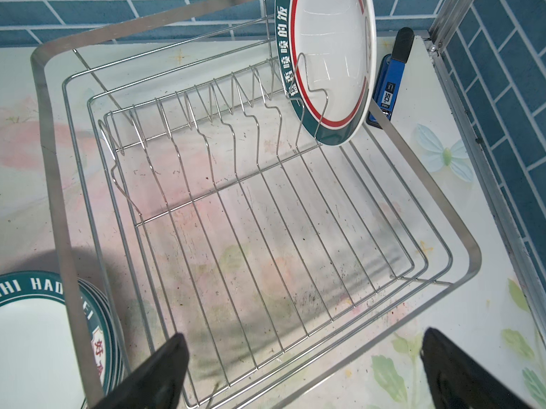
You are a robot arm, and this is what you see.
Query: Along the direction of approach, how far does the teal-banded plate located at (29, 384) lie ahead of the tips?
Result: about 3.3 inches
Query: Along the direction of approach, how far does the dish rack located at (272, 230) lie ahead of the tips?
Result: about 8.3 inches
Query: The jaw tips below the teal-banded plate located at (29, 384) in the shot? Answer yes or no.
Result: no
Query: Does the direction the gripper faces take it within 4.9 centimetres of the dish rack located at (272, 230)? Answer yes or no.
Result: no
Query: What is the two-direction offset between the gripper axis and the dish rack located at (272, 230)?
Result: 1.4 inches left; 3.2 inches down
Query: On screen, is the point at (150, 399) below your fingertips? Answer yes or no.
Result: yes
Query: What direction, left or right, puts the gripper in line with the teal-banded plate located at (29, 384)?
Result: left
